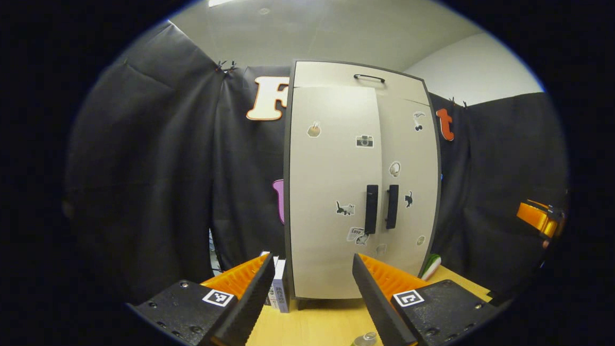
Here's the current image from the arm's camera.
How distant is the spot at (329, 160) from the spot at (200, 118)?
a. 355 millimetres
b. 635 millimetres
c. 198 millimetres
d. 111 millimetres
b
Compute the norm of the vector from the spot at (349, 205) to the spot at (345, 225).
a. 146 millimetres
b. 99 millimetres
c. 216 millimetres
d. 67 millimetres
d
Along the viewing direction, how far away is the spot at (423, 183)?
a. 1417 millimetres
b. 453 millimetres
c. 801 millimetres
b
does the spot at (185, 186) sit closer to the lens than the spot at (329, 160) does
a. Yes
b. No
b
farther from camera: the spot at (200, 118) than the spot at (349, 205)?
a. Yes
b. No
a
what depth is the spot at (345, 225) at
a. 449 millimetres
b. 257 millimetres
a
Find the distance between the spot at (185, 186) and the spot at (339, 189).
a. 331 millimetres
b. 187 millimetres
c. 586 millimetres
c
